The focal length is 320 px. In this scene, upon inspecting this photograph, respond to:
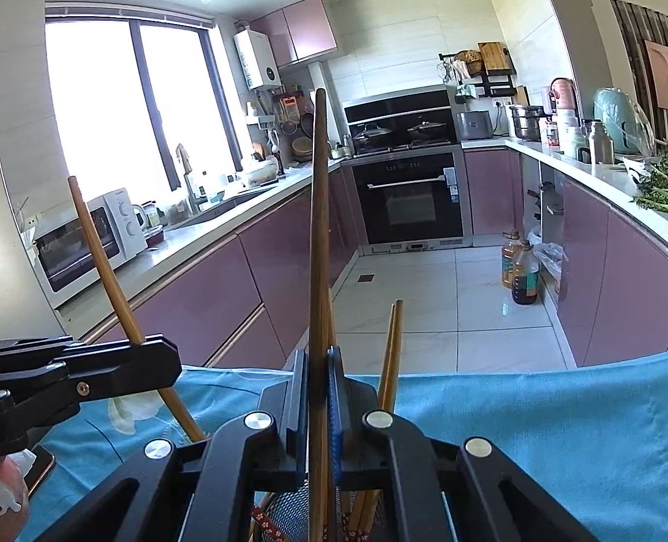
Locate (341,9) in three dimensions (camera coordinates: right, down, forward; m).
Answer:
(0.112, -2.344, 2.163)

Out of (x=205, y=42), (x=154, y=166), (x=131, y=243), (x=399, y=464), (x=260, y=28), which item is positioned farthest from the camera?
(x=260, y=28)

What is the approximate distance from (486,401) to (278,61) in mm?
2879

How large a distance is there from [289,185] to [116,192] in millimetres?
914

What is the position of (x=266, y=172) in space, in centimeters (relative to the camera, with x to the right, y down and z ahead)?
(-45.2, -67.2, 208.3)

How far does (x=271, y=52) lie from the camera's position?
7.372ft

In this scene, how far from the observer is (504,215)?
2.102m

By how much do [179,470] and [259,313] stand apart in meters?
1.238

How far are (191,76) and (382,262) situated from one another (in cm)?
201.4

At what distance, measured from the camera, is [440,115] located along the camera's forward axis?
222.4 centimetres

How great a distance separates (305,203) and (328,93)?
1.445m

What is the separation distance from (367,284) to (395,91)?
5.284 feet

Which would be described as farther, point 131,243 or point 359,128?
point 359,128

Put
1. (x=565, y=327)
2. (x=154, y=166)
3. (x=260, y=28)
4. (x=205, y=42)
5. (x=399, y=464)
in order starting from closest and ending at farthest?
1. (x=399, y=464)
2. (x=565, y=327)
3. (x=154, y=166)
4. (x=205, y=42)
5. (x=260, y=28)

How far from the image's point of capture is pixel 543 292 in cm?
147.3

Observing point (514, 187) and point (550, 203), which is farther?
point (514, 187)

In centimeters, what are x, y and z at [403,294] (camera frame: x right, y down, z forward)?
(43.2, 14.7, 195.8)

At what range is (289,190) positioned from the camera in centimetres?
157.6

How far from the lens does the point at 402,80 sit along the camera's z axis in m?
2.349

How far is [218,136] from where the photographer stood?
84.44 inches

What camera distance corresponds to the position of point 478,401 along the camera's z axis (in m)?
0.280

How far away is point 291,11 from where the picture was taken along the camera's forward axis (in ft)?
6.736

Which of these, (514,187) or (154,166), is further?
(514,187)
